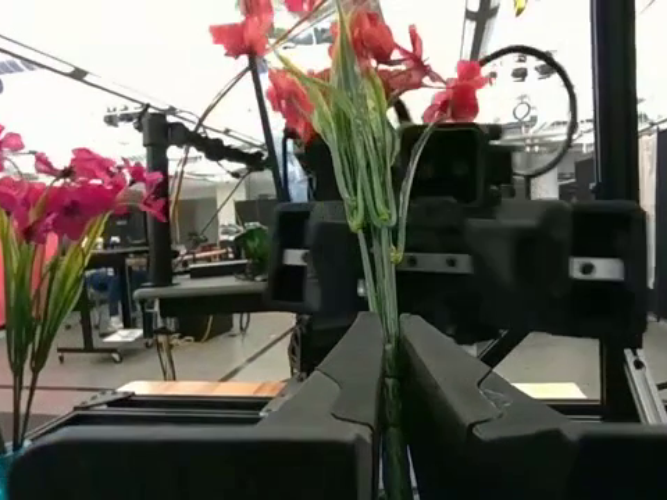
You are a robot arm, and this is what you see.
In this image, the depth of pixel 85,21 is roughly 342 centimetres.
The depth of pixel 421,242 is 23 centimetres.
The estimated depth of pixel 602,272 from the camera is 19 centimetres.
From the lens, pixel 59,257 is about 32 centimetres away.
Measured from the camera, the closer of pixel 72,393 and pixel 129,407 is pixel 129,407.
